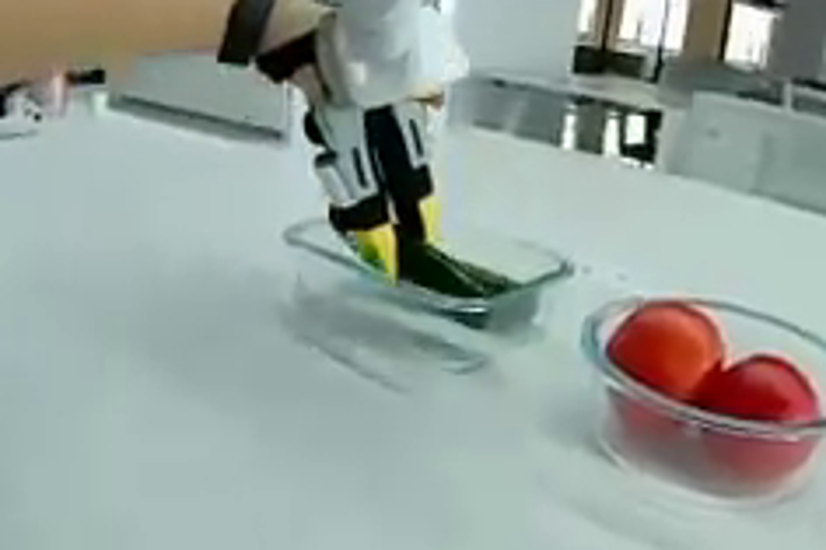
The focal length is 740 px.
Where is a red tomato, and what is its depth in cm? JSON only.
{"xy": [666, 341], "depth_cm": 40.6}
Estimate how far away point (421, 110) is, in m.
0.50
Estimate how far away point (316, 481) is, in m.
0.35
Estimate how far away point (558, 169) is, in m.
1.17
